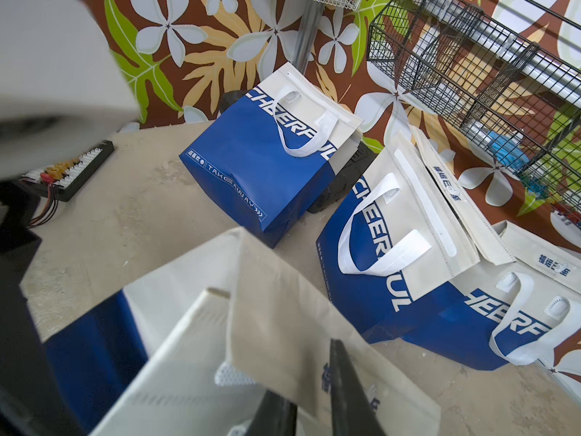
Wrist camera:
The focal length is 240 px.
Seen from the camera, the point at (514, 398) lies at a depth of 426 millimetres.
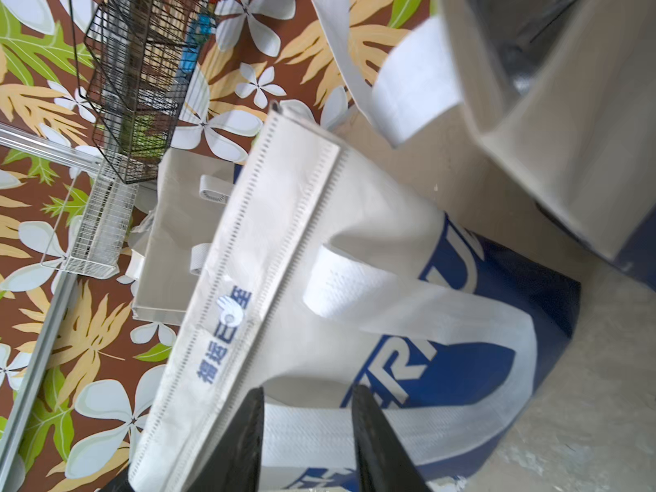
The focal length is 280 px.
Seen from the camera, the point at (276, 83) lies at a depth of 529 millimetres.
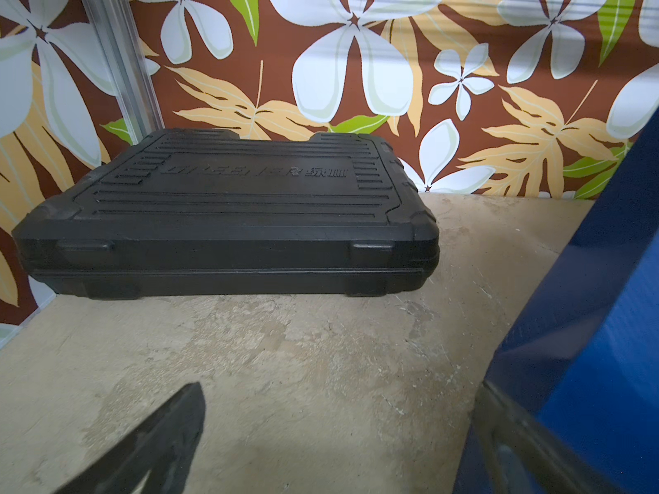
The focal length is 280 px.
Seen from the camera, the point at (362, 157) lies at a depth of 365 millimetres.
